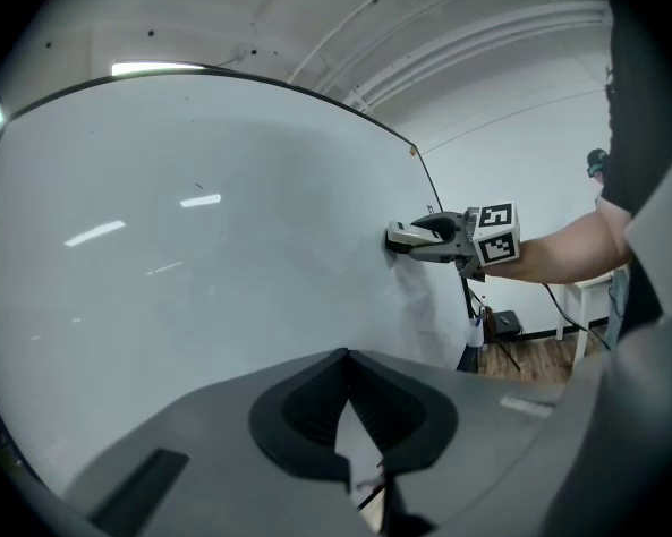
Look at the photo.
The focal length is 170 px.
[request] Does the spot at pixel (x=287, y=304) lie farther from the camera than the spot at pixel (x=391, y=332)?
[reply] Nope.
[request] ok so the spot at pixel (x=384, y=343) and the whiteboard at (x=181, y=284), which one is further away from the camera in this shot
[reply] The spot at pixel (x=384, y=343).
[request] depth check: the spot at pixel (x=209, y=323) beyond the spot at pixel (x=410, y=163)?
[reply] Nope.
[request] Measure the whiteboard at (x=181, y=284) to the spot at pixel (x=287, y=304), straight line. Give it in millimeters.
[reply] Roughly 115 millimeters.
